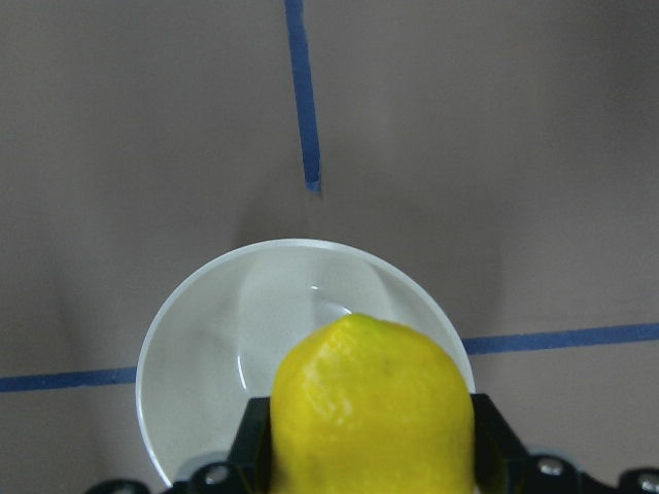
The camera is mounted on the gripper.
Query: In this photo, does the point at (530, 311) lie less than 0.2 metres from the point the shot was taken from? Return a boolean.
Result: False
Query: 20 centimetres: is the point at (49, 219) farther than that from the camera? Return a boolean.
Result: True
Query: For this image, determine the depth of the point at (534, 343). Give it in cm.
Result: ~26.9 centimetres
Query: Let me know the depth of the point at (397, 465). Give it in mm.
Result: ~129 millimetres
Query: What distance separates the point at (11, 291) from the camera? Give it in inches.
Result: ~11.6 inches
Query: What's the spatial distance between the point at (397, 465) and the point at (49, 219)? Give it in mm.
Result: ~255 millimetres
